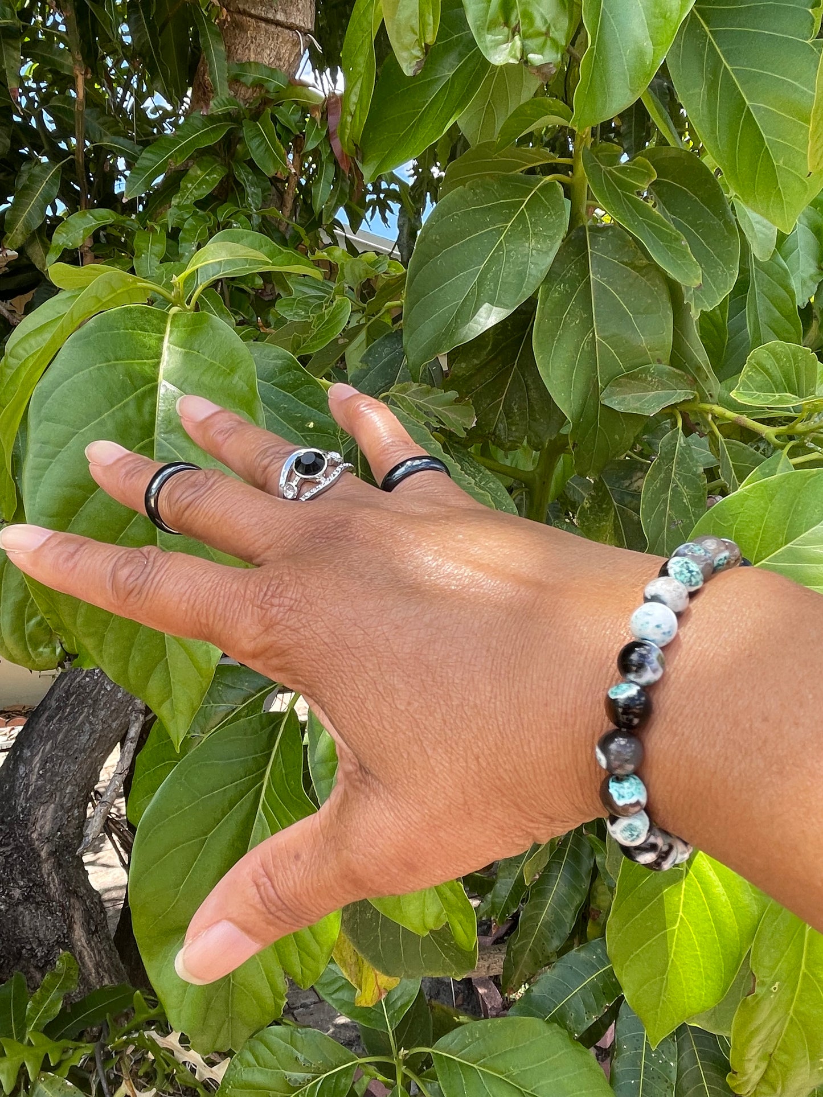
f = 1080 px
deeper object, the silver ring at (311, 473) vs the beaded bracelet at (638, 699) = the silver ring
